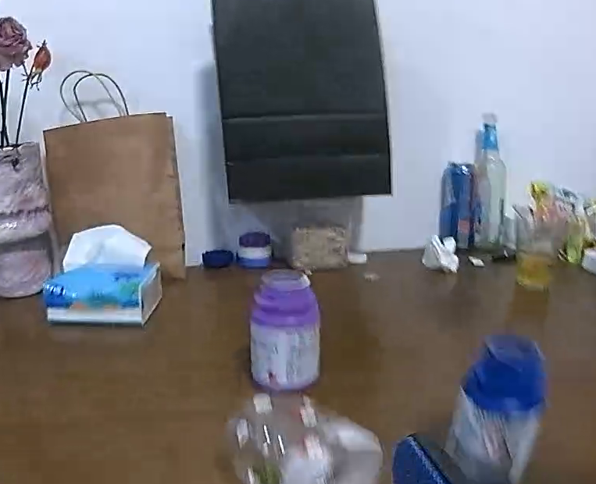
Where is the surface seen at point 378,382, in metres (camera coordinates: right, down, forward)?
(0.080, 0.130, 0.441)

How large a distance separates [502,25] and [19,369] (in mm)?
1024

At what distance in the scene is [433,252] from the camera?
785 mm

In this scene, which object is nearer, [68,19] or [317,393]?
[317,393]

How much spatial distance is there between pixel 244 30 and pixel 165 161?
0.237 m

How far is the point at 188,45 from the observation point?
0.731 metres

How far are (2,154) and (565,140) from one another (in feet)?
3.618

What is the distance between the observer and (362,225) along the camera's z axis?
0.888m

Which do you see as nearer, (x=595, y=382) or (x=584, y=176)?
(x=595, y=382)

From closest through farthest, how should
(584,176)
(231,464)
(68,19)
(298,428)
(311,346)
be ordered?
1. (298,428)
2. (231,464)
3. (311,346)
4. (68,19)
5. (584,176)

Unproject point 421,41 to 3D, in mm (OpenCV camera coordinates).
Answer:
(244, -371, 828)

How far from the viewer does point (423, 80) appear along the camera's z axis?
2.785ft

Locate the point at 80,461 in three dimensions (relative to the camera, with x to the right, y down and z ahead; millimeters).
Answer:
(-157, 164, 305)

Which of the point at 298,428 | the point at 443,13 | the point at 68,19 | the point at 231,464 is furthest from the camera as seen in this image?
the point at 443,13

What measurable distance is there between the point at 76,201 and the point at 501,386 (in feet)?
2.124

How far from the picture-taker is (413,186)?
0.897 metres

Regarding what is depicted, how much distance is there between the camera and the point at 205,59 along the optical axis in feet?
2.443

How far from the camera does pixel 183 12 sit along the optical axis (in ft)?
2.346

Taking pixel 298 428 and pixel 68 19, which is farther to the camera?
pixel 68 19

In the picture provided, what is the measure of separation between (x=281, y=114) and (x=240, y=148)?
0.257 ft

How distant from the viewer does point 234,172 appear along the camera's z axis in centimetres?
68.9

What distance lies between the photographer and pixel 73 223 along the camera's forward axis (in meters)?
0.697

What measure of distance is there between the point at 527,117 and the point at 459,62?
201mm
